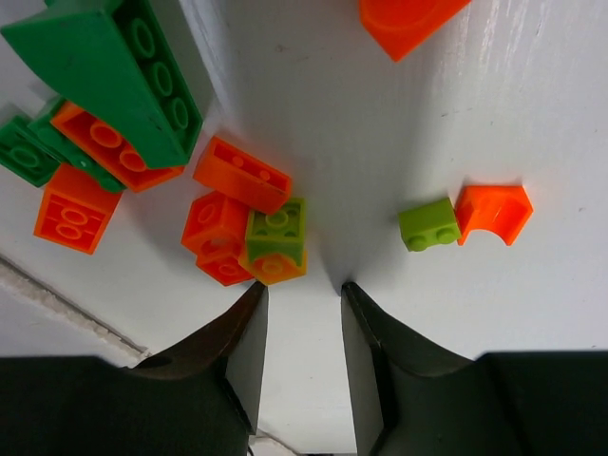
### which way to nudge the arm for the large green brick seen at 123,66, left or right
Left, that's it.

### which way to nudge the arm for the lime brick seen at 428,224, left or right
Right, as far as I can tell.

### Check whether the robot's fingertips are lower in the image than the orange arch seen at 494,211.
Yes.

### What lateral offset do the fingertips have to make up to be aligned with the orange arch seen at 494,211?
2.2 inches right or so.

